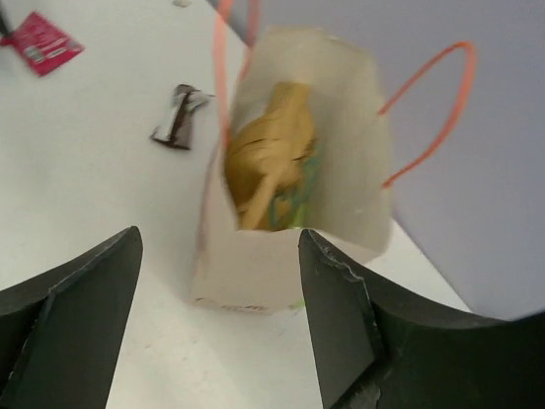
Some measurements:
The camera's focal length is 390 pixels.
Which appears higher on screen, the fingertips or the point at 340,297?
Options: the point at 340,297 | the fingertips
the fingertips

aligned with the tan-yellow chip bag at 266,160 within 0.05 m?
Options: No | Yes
No

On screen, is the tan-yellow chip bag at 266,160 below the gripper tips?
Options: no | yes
no

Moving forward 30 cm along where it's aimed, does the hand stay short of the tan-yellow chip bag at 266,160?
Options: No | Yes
No

